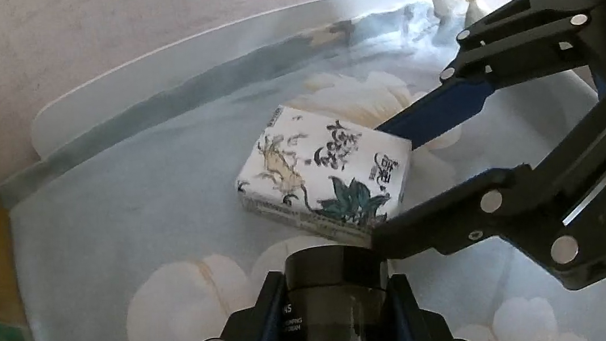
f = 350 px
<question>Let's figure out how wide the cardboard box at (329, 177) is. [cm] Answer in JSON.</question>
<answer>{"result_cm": 7.0}</answer>
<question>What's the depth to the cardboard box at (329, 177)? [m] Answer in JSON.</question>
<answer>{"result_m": 0.148}</answer>
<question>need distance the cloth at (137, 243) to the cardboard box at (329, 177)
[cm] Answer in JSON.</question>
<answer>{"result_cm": 9.7}</answer>
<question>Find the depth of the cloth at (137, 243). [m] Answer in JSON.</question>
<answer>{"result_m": 0.147}</answer>
